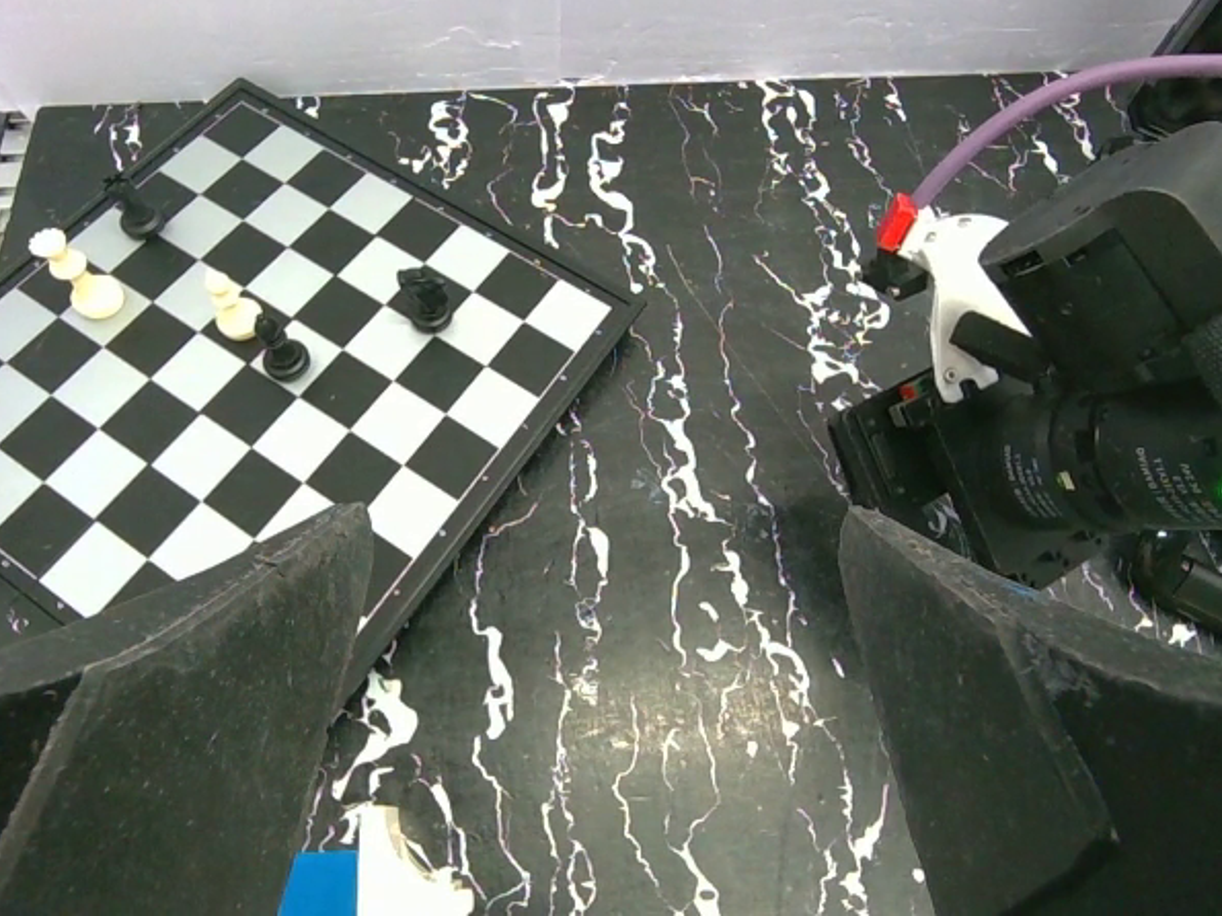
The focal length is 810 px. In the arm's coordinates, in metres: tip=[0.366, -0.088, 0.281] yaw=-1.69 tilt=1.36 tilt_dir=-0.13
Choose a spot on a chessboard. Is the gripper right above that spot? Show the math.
Chessboard: pixel (140, 452)
Going straight down, the gripper lands at: (575, 728)
Error right in the picture ≈ -0.227 m
Error up in the picture ≈ 0.127 m
Picture right, in the arm's axes = (cos(yaw), sin(yaw)) = (cos(-1.69), sin(-1.69)) = (-0.119, -0.993)
Picture up, in the arm's axes = (-sin(yaw), cos(yaw)) = (0.993, -0.119)
Move = error right * picture right + error up * picture up = -0.227 * (-0.119, -0.993) + 0.127 * (0.993, -0.119) = (0.153, 0.210) m
Target = tip + move = (0.366, -0.088) + (0.153, 0.210) = (0.519, 0.122) m
Length of the move = sqrt(0.153^2 + 0.210^2) = 0.260 m
Lined up (within 0.02 m)? 0.260 >= 0.02, so no
